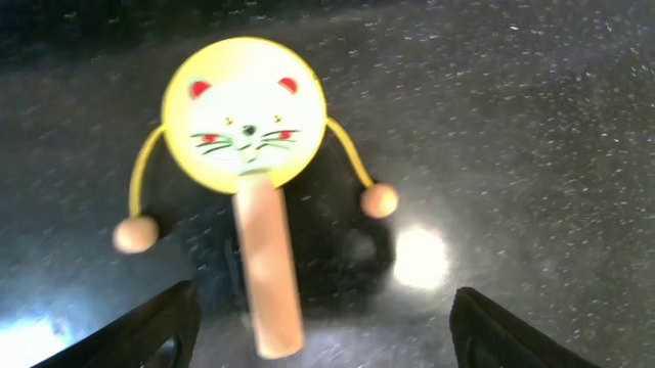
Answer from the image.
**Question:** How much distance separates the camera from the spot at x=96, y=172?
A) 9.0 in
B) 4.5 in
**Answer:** B

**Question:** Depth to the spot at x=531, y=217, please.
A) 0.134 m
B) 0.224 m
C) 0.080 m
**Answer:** A

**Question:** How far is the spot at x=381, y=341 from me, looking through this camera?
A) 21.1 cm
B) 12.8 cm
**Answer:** B

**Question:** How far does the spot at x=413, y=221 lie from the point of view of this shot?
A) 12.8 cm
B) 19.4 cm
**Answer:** A

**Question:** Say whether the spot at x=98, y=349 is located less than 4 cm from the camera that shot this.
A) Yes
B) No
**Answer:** B

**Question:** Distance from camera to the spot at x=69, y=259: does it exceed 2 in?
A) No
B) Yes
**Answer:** B

